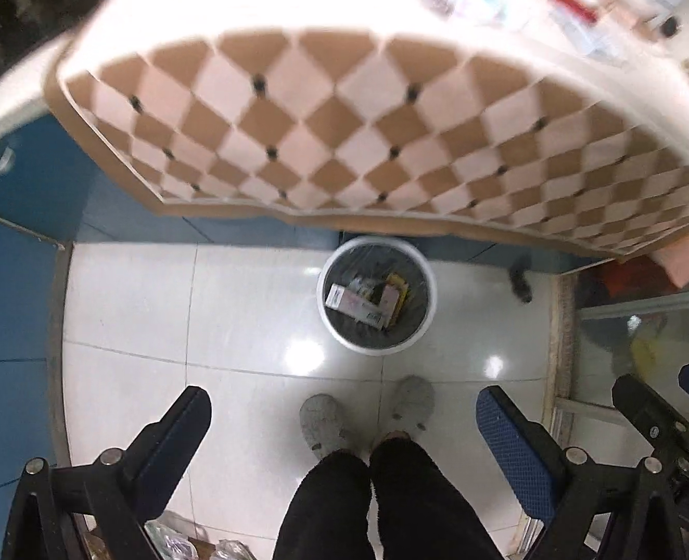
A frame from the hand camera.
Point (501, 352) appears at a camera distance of 88.9 cm.
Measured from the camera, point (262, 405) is 83.3 cm away.
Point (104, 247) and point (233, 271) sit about 52.5 cm from each other.
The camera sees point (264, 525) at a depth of 76.1 cm.
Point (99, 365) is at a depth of 81.9 cm.
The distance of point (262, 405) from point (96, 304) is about 67.9 cm.
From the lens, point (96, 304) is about 85.1 cm away.
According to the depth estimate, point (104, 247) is 88.2 cm from the camera.
